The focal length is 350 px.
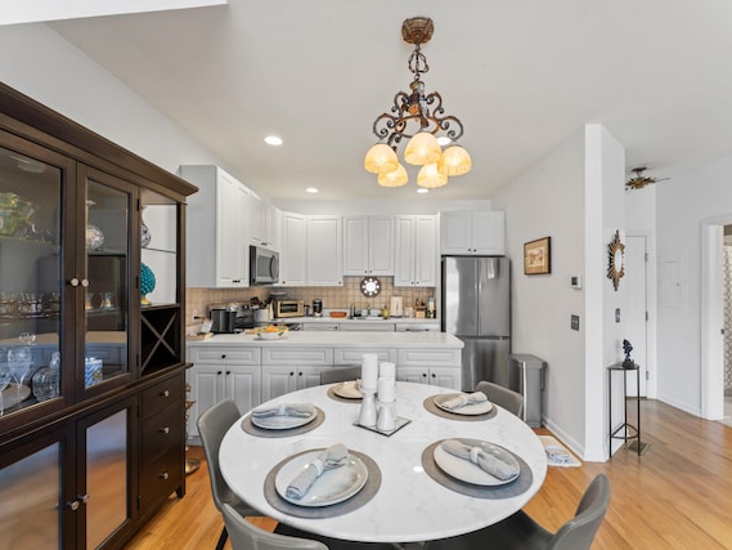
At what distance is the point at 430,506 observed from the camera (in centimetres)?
99

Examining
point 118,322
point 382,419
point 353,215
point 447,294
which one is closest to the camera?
point 382,419

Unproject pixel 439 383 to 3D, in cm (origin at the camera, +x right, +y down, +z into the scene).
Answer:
(59, 86, 277)

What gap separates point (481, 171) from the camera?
12.5ft

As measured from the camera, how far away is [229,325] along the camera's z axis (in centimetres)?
340

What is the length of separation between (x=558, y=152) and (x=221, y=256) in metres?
3.08

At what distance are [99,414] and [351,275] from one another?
3604mm

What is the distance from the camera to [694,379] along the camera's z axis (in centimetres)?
358

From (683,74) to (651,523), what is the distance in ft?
8.60

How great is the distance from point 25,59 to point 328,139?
6.05ft

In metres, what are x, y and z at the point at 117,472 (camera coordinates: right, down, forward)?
(-1.18, 0.94, 1.69)

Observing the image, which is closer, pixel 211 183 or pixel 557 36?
pixel 557 36

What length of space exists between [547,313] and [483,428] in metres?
2.19

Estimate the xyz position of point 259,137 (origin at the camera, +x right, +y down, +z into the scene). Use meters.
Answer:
(-0.90, -1.16, 2.97)

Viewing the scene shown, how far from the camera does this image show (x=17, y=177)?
128cm

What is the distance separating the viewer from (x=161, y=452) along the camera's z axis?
2002mm

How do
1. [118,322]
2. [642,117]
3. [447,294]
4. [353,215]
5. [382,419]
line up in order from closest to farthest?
1. [382,419]
2. [118,322]
3. [642,117]
4. [447,294]
5. [353,215]

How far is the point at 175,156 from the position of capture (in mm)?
2779

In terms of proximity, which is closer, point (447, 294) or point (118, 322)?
point (118, 322)

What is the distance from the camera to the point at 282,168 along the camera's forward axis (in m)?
3.77

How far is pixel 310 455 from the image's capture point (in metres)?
1.24

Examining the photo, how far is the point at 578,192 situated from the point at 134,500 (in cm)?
351
